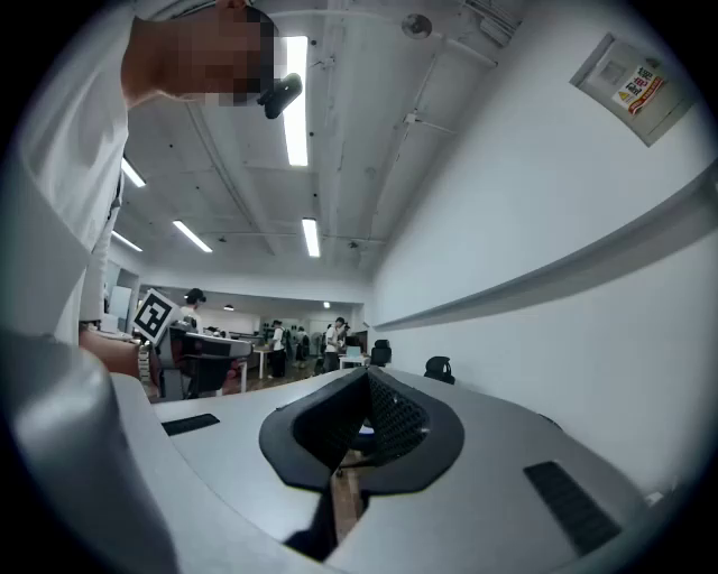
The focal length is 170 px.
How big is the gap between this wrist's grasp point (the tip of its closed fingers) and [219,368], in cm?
23.4

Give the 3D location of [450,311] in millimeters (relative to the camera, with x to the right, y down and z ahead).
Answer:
(829, 257, 1565)

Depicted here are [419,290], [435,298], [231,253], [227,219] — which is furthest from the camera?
[231,253]

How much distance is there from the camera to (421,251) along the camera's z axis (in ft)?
6.438

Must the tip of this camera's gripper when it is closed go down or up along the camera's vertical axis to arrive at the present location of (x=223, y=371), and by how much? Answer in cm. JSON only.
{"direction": "down", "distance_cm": 7.6}

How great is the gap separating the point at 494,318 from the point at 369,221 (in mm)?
2535

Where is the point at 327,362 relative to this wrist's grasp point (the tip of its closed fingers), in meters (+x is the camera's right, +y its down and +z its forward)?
(-0.879, 1.699, 3.467)

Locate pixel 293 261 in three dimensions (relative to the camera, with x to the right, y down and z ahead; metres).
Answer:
(-1.930, -0.618, 4.255)

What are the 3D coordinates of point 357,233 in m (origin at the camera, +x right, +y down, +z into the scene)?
(-0.189, -1.075, 3.453)

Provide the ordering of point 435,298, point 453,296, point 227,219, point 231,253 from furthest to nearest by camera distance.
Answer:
point 231,253, point 227,219, point 435,298, point 453,296

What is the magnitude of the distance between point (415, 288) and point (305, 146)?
1.986 meters

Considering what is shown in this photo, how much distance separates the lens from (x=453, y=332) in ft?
4.891

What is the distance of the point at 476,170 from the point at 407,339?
2279mm

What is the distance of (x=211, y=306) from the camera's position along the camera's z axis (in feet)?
13.813

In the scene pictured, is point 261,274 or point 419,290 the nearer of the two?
point 419,290

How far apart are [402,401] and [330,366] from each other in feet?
13.057

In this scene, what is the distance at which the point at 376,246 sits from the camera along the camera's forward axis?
3.602 m

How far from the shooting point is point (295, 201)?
275.6 cm

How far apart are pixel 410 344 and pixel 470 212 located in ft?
6.379

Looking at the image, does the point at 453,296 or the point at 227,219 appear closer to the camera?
the point at 453,296

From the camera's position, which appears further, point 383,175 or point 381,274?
point 381,274

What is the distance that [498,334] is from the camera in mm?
984

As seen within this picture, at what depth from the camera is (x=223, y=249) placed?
376.4 centimetres

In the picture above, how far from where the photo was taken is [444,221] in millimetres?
1479

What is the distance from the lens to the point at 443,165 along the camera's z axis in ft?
4.704

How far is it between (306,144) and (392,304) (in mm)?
2523

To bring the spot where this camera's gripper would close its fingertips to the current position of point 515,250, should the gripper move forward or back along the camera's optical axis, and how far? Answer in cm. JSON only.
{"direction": "forward", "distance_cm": 65.9}
